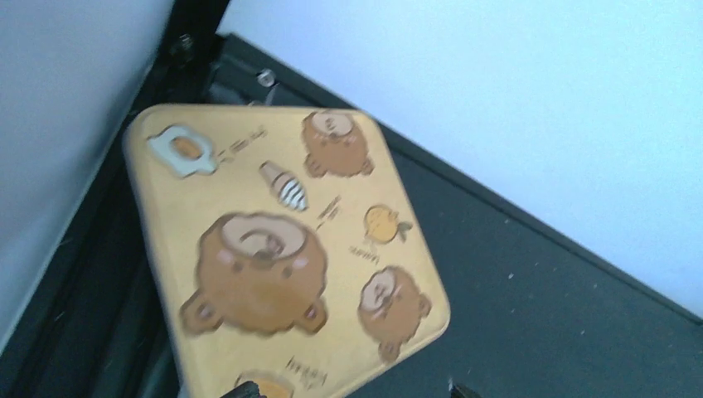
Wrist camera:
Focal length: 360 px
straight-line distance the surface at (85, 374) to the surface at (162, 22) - 0.200 m
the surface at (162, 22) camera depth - 0.224 m
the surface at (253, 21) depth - 0.262 m
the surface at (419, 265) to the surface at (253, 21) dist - 0.219 m
